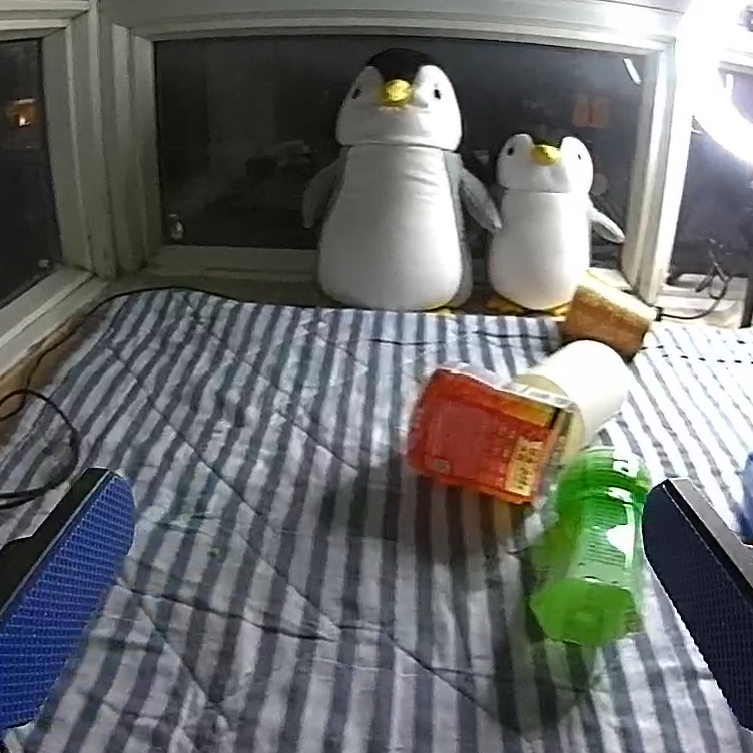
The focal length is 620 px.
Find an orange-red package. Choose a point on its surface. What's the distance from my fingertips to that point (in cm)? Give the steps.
Where the fingertips would meet: pixel (389, 454), depth: about 13.1 cm
Orange-red package: pixel (484, 435), depth: about 38.8 cm
Ahead = object depth - fingertip depth = 38.8 - 13.1 = 25.7 cm
Right of the fingertips: about 6.1 cm
Down from the fingertips: about 5.6 cm
Distance = sqrt(ahead^2 + right^2 + down^2) = sqrt(25.7^2 + 6.1^2 + 5.6^2) = 27.0 cm
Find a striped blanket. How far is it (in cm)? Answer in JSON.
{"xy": [311, 693], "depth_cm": 27.0}
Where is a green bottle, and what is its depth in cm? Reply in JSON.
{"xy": [589, 598], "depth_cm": 28.6}
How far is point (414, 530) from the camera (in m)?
0.390
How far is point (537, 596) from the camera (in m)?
0.301
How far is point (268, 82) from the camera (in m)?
0.754
